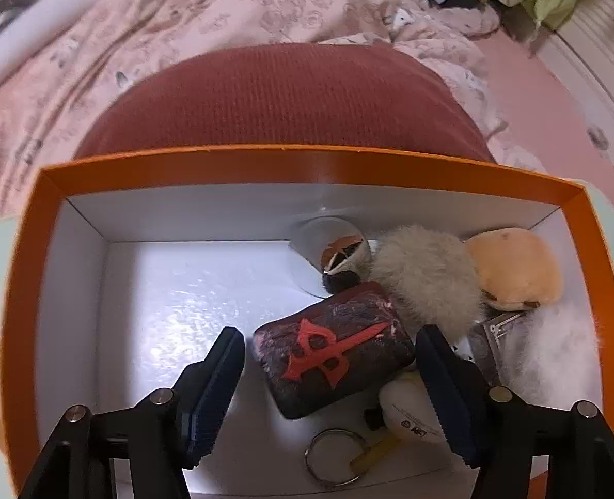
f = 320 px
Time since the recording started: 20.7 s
<question>How far away from the viewer does the spot at (547, 328) sit?</question>
<answer>Around 0.101 meters</answer>
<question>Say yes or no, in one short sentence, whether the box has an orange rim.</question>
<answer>Yes, the box has an orange rim.</answer>
<question>Please tell me the depth of the dark red-marked pouch at (335, 351) as seen from the camera.</question>
<answer>Around 0.108 meters</answer>
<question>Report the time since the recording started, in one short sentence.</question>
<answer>The recording started 20.7 s ago.</answer>
<question>Between the spot at (182, 328) and the spot at (445, 118), which is at greater depth?</question>
<answer>The spot at (445, 118)</answer>
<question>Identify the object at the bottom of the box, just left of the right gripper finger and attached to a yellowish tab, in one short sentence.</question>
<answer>It is a metal key ring.</answer>
<question>What's the range from the camera to the spot at (436, 283)?</question>
<answer>Around 0.118 meters</answer>
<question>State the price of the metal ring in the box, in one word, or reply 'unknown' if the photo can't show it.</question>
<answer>Unknown</answer>
